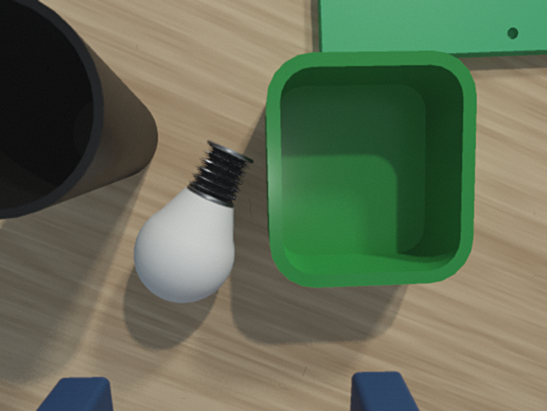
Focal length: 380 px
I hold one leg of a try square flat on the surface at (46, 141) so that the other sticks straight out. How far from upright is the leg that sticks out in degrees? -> 84°
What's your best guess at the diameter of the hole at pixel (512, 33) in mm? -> 6mm
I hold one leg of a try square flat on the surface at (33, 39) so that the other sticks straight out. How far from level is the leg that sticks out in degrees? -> 6°
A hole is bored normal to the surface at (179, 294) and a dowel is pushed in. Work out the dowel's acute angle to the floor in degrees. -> 49°
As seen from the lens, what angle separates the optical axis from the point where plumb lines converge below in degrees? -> 6°
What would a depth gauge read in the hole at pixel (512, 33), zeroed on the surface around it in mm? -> 3mm
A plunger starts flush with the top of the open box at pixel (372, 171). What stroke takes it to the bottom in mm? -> 39mm
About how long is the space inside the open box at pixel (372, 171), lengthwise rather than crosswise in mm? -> 93mm
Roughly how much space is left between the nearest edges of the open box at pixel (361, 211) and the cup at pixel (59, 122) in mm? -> 54mm
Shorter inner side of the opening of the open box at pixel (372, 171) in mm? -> 82mm
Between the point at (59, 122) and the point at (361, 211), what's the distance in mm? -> 164mm
